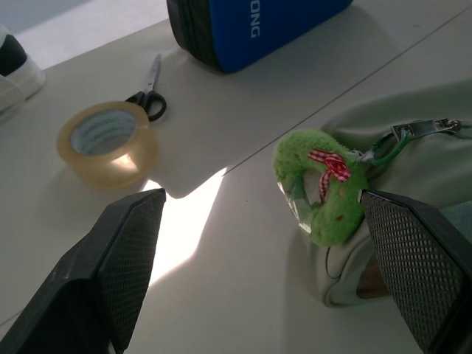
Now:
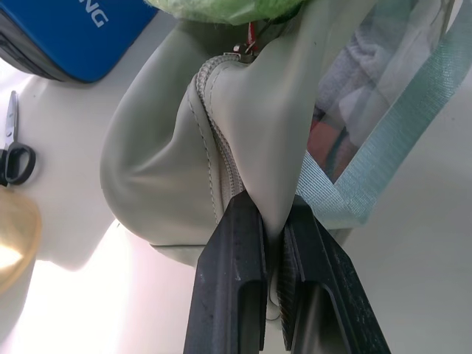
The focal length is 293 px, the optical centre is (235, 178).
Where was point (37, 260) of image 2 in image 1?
[148, 179]
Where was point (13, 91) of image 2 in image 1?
[159, 54]
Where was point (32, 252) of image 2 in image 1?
[145, 172]
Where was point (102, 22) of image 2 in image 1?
[255, 35]
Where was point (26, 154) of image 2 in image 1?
[160, 102]
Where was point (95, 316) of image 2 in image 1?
[183, 231]
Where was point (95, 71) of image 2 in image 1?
[232, 65]
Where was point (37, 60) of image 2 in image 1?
[200, 42]
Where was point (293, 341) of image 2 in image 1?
on the gripper
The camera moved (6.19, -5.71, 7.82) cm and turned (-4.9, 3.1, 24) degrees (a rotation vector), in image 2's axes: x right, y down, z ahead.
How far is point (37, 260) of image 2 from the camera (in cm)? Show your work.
Same point in image 1: (148, 179)
Lens distortion: small
Without the rotation = (148, 179) rotated by (4.9, -3.1, -24) degrees = (134, 194)
Disparity in x = 134 - 37 = 97 px
Pixels from centre = 134 - 235 = -101 px
Depth = (focal length * move right - pixels from centre * move ahead) / disparity = (293 * 6.19 - (-101) * 7.82) / 97 = (1813.67 - (-789.82)) / 97 = 2603.49 / 97 = 26.8 cm
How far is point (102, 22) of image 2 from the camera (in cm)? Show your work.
Same point in image 1: (255, 35)
Lens distortion: small
Without the rotation = (255, 35) rotated by (4.9, -3.1, -24) degrees = (172, 11)
Disparity in x = 172 - 102 = 70 px
Pixels from centre = 172 - 235 = -63 px
Depth = (focal length * move right - pixels from centre * move ahead) / disparity = (293 * 6.19 - (-63) * 7.82) / 70 = (1813.67 - (-492.66)) / 70 = 2306.33 / 70 = 32.9 cm
